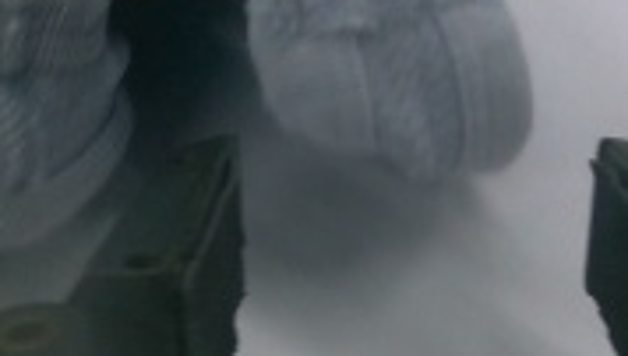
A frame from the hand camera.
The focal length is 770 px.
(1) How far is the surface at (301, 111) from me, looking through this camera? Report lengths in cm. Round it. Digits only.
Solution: 11
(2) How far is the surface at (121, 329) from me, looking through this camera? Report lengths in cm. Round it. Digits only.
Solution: 7
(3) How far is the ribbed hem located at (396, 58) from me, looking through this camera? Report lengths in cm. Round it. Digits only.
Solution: 12
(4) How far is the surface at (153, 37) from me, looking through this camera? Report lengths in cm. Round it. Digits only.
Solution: 19
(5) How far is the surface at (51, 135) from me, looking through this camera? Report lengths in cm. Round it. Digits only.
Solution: 13
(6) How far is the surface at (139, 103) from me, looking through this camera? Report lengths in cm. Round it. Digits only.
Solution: 18
